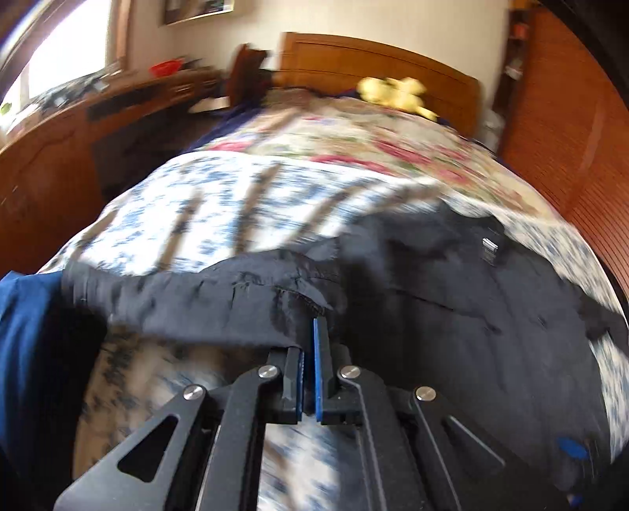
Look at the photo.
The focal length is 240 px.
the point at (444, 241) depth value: 33.5 centimeters
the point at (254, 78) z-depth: 94.4 centimeters
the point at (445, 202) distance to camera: 41.6 centimeters
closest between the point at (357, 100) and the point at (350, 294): The point at (350, 294)
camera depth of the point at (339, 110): 105.5 centimeters
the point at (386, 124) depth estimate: 105.9 centimeters
